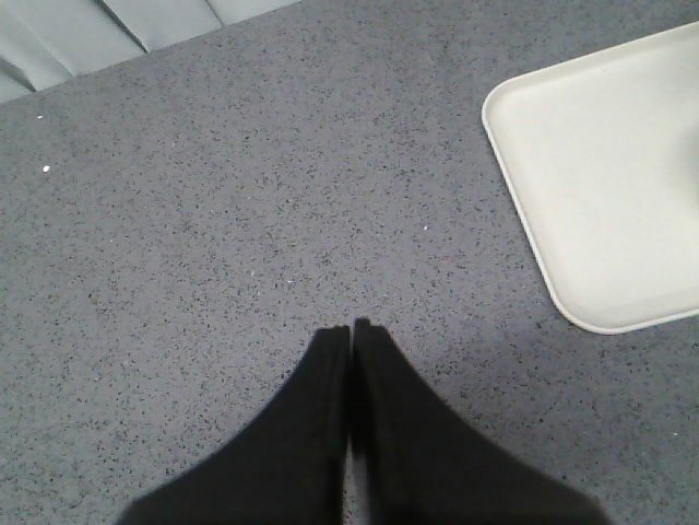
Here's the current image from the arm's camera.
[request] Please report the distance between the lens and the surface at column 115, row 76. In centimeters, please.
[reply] Looks like 58.3cm.
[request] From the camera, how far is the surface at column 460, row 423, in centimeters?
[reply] Roughly 7.9cm from the viewpoint.
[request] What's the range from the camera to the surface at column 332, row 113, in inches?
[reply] 19.2in or so.
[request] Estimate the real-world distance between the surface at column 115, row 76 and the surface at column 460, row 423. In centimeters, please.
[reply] approx 60.6cm
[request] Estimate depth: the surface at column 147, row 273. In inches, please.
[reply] The depth is 18.0in.
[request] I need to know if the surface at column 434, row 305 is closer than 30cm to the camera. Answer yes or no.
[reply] no
